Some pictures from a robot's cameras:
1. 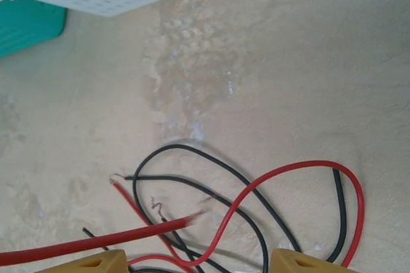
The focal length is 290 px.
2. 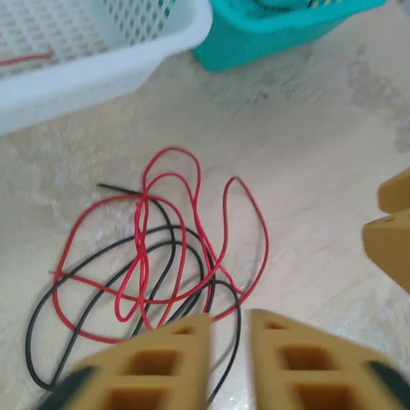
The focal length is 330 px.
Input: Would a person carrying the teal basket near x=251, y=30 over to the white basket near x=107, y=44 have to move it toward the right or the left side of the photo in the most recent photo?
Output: Left.
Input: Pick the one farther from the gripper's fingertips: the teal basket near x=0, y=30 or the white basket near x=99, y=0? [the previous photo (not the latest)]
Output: The teal basket.
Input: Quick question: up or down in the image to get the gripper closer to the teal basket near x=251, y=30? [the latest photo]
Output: Up.
